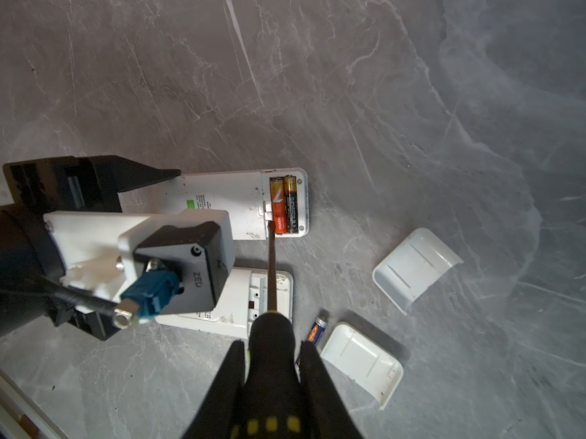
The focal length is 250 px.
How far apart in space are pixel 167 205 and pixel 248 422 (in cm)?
19.2

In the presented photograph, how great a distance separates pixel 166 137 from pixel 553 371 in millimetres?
363

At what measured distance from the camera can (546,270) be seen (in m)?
0.190

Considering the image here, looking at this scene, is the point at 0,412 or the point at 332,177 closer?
the point at 332,177

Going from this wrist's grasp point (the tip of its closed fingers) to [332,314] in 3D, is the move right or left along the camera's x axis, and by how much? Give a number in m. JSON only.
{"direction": "right", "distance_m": 0.041}

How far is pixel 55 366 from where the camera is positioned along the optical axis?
0.840 ft

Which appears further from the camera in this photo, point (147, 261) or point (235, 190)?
point (235, 190)

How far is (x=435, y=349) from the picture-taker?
198 mm

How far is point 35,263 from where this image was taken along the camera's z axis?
11.2 centimetres

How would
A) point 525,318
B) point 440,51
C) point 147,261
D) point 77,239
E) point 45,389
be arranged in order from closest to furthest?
1. point 147,261
2. point 77,239
3. point 525,318
4. point 440,51
5. point 45,389

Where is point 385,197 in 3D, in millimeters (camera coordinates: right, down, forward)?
(75, -17, 211)

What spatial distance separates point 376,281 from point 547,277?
0.114m

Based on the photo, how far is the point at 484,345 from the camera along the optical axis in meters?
0.193

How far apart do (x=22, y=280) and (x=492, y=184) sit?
297mm

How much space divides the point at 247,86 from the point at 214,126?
0.050 meters

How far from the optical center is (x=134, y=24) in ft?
0.881

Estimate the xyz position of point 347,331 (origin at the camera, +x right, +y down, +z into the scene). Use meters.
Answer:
(0.043, 0.085, 0.206)

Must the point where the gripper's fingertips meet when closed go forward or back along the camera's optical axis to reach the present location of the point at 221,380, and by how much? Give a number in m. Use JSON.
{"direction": "back", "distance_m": 0.023}

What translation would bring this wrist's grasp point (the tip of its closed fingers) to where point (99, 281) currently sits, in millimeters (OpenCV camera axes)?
(-72, -23, 3)

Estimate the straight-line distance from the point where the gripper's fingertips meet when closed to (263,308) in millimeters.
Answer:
121

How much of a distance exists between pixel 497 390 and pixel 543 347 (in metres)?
0.041

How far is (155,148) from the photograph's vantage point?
9.90 inches

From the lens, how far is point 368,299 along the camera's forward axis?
207 millimetres

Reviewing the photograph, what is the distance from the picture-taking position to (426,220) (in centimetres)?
20.5

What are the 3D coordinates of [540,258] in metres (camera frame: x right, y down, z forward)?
(0.173, 0.025, 0.191)

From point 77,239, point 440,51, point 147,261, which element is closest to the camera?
point 147,261
